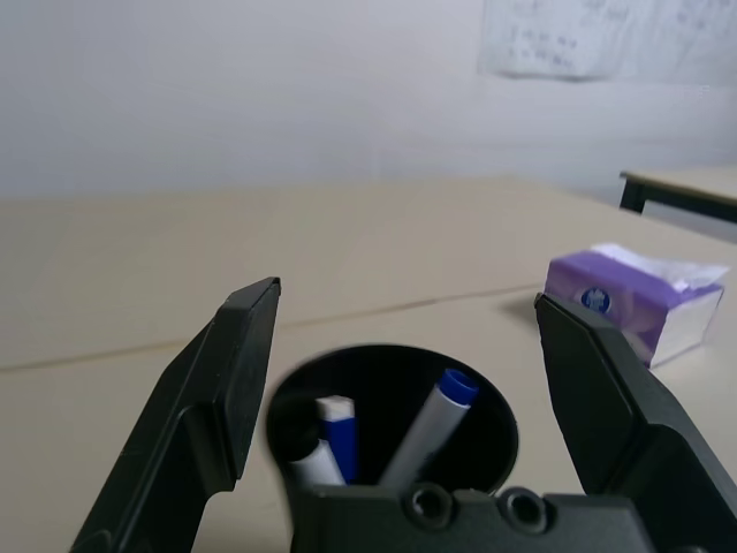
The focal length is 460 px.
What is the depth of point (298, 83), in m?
1.03
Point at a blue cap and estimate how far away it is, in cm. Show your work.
Position in the image: (456, 386)
Endpoints: (442, 376), (474, 398)
Size in the image = sqrt((474 - 442)^2 + (398 - 376)^2) = 39 px
Physical size ≈ 1.3 cm
Depth = focal length * physical size / size in the image = 460 * 1.3 / 39 = 15.3 cm
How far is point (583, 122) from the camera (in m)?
1.46
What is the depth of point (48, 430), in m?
0.29
